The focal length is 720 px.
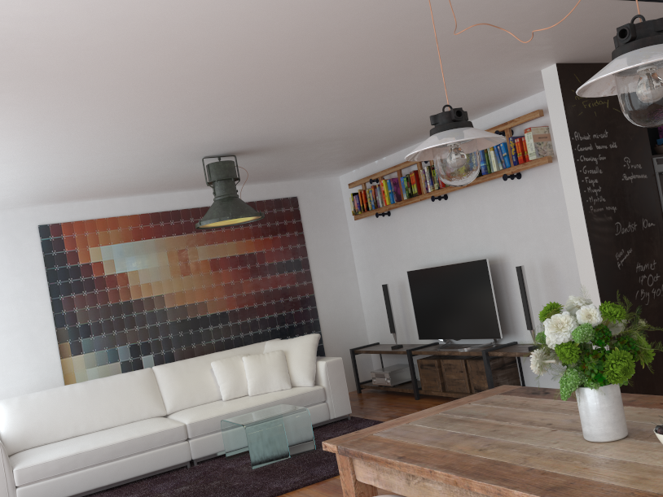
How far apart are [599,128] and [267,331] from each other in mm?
4269

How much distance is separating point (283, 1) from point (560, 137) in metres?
2.61

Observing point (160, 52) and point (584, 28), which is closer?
point (160, 52)

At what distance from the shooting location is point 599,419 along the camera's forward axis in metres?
2.13

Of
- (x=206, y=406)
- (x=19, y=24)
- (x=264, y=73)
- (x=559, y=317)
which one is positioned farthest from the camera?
(x=206, y=406)

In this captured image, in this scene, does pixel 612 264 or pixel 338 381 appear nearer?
pixel 612 264

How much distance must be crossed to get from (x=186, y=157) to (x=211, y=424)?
7.26 ft

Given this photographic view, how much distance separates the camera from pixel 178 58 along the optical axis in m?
3.44

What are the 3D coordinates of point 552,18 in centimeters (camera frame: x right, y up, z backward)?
(117, 122, -381)

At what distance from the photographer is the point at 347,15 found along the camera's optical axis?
3.25 meters

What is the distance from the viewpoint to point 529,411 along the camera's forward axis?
2.69 meters

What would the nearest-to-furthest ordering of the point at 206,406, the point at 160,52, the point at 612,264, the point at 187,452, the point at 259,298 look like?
1. the point at 160,52
2. the point at 612,264
3. the point at 187,452
4. the point at 206,406
5. the point at 259,298

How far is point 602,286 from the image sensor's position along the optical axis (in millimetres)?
4783

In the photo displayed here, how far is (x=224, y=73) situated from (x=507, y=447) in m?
2.45

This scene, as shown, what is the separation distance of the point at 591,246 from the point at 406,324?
10.7 ft

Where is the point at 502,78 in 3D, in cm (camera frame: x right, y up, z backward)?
(119, 118, -500)

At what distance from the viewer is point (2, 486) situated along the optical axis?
526 centimetres

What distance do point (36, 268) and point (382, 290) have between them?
3581 millimetres

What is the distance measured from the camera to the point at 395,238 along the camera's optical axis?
7731 mm

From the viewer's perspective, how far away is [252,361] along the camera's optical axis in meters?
6.65

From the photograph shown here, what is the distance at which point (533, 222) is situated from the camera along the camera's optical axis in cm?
595

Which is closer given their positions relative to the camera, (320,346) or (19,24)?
(19,24)

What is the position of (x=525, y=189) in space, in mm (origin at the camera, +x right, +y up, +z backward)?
(1615, 487, -5969)
